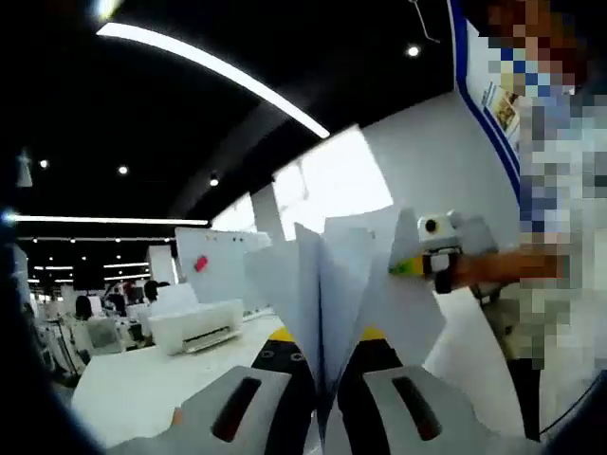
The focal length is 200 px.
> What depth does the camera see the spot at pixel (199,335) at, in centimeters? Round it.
61 cm
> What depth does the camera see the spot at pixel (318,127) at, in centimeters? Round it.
235 cm
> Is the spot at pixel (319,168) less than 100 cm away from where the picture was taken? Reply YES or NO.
NO
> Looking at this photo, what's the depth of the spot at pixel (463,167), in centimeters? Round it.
191 cm
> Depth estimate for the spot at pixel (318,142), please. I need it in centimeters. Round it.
310 cm
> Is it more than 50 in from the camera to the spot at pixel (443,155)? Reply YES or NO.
YES
